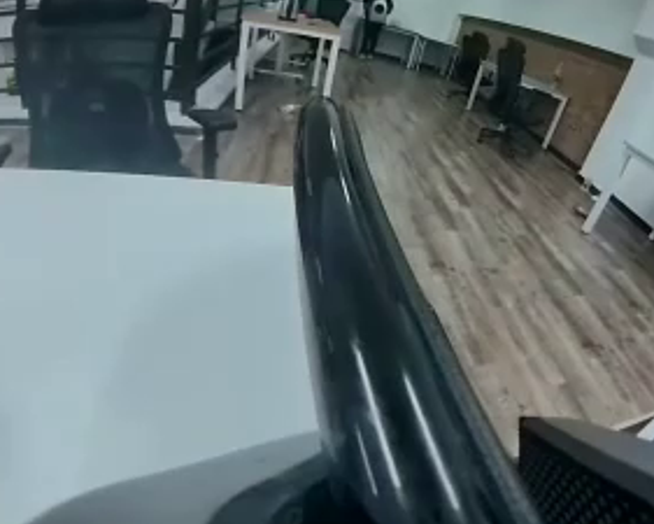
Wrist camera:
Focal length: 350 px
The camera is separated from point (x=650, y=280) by 6 ft.
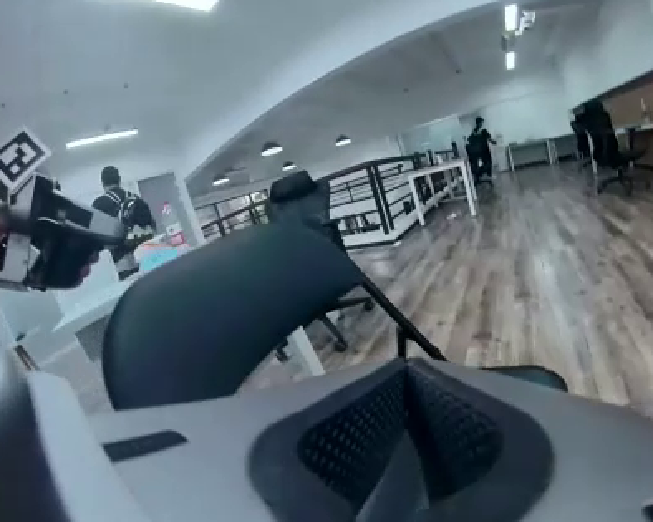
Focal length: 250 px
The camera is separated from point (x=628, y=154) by 4 ft.
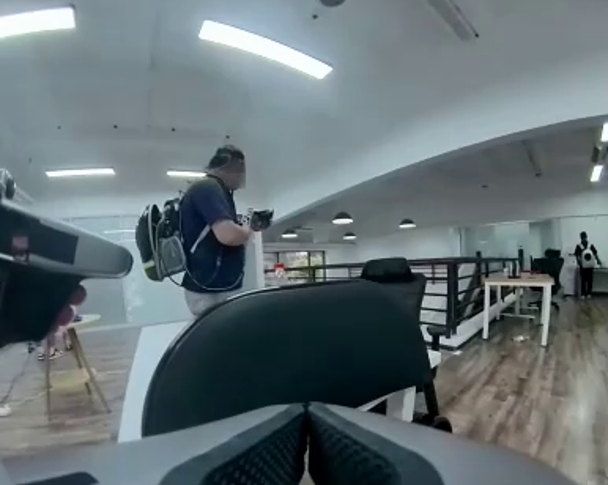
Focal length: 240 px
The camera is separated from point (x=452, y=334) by 8 ft.
